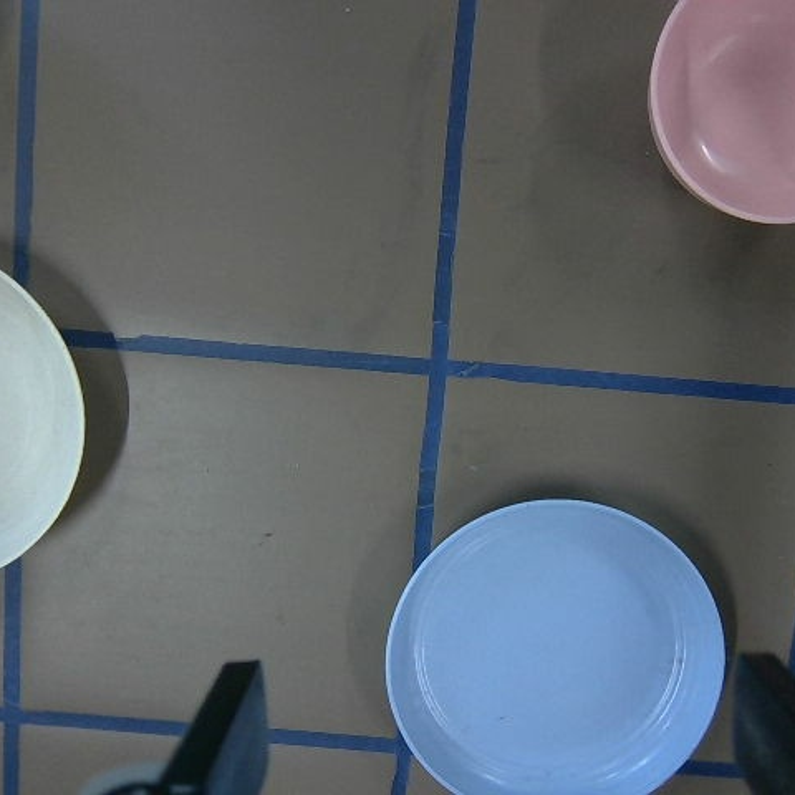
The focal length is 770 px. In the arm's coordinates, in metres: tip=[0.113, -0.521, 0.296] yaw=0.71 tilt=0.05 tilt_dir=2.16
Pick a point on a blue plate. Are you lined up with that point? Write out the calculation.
Blue plate: at (557, 645)
Where the gripper would land: (456, 464)
Error right in the picture ≈ 0.059 m
Error up in the picture ≈ -0.114 m
Picture right, in the arm's axes = (cos(yaw), sin(yaw)) = (cos(0.71), sin(0.71)) = (0.758, 0.652)
Picture up, in the arm's axes = (-sin(yaw), cos(yaw)) = (-0.652, 0.758)
Move = error right × picture right + error up × picture up = 0.059 × (0.758, 0.652) + (-0.114) × (-0.652, 0.758) = (0.119, -0.048) m
Goal = tip + move = (0.113, -0.521) + (0.119, -0.048) = (0.232, -0.569) m
Length of the move = √(0.119² + (-0.048)²) = 0.128 m
Lined up (within 0.02 m)? 0.128 ≥ 0.02, so no
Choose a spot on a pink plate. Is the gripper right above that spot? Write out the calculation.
Pink plate: at (782, 100)
Where the gripper would land: (456, 464)
Error right in the picture ≈ 0.187 m
Error up in the picture ≈ 0.204 m
Picture right, in the arm's axes = (cos(yaw), sin(yaw)) = (cos(0.71), sin(0.71)) = (0.758, 0.652)
Picture up, in the arm's axes = (-sin(yaw), cos(yaw)) = (-0.652, 0.758)
Move = error right × picture right + error up × picture up = 0.187 × (0.758, 0.652) + 0.204 × (-0.652, 0.758) = (0.009, 0.277) m
Goal = tip + move = (0.113, -0.521) + (0.009, 0.277) = (0.122, -0.244) m
Length of the move = √(0.009² + 0.277²) = 0.277 m
Lined up (within 0.02 m)? 0.277 ≥ 0.02, so no
